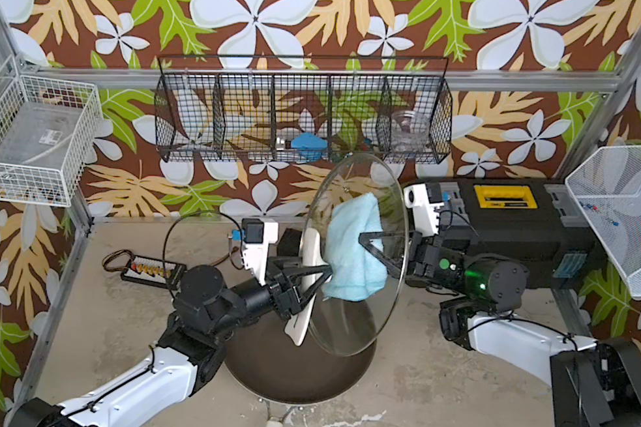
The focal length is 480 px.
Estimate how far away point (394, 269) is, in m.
0.693
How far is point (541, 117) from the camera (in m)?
1.042
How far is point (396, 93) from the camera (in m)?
0.959
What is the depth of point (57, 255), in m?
1.144
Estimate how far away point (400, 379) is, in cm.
95.6
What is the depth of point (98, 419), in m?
0.476
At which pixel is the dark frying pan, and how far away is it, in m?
(284, 373), 0.907 m
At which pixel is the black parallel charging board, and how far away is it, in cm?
(141, 270), 110.8 cm
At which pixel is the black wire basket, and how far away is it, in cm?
(276, 109), 98.6 cm
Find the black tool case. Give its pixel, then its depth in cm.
(542, 221), 99.9 cm
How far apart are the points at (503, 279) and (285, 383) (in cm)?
42.8
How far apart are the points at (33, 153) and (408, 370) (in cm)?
81.4
